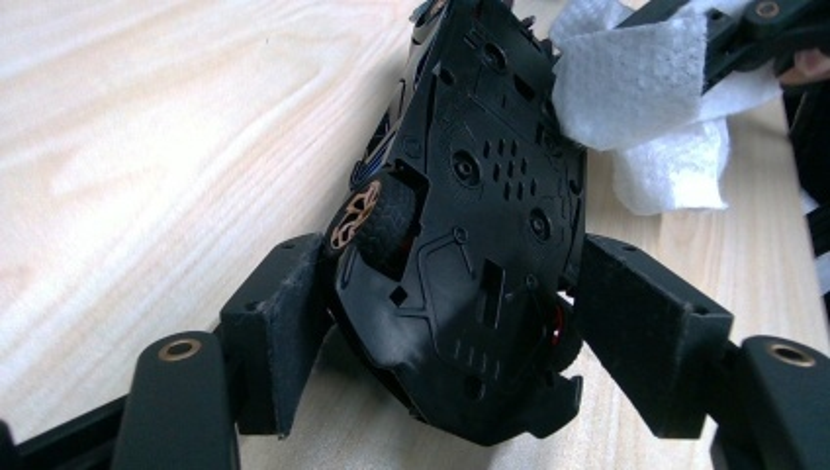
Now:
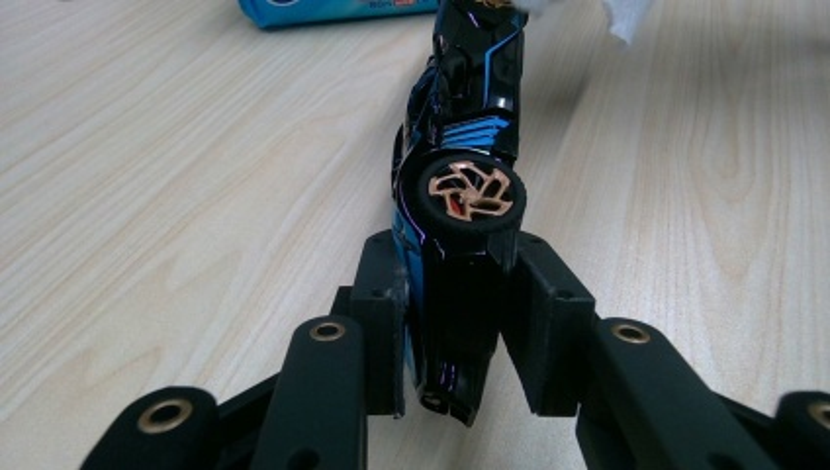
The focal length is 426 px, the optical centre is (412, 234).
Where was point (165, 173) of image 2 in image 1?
[69, 35]
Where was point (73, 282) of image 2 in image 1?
out of view
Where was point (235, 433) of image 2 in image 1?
on the gripper
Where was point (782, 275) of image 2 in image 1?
hidden
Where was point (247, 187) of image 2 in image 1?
[188, 89]
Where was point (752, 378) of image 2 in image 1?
hidden
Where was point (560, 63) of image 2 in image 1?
hidden
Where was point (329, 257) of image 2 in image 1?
[284, 202]
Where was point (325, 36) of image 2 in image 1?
out of view
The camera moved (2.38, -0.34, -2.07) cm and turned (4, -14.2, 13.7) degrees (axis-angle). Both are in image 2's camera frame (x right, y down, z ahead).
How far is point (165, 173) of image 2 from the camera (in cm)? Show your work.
Same point in image 1: (69, 35)
Lens distortion: small
Corrected for the turn = (69, 35) rotated by (-4, 14.2, -13.7) degrees = (195, 157)
Shift in x = 195 - 165 = 30 px
Pixels from centre = 195 - 412 = -217 px
Depth = (focal length * move right - pixels from centre * move ahead) / shift = (426 * 2.38 - (-217) * (-2.07)) / 30 = (1013.88 - 449.19) / 30 = 564.69 / 30 = 18.8 cm
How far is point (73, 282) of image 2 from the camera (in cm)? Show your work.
Same point in image 1: out of view, so can't triangulate
Depth ≈ 15.4 cm
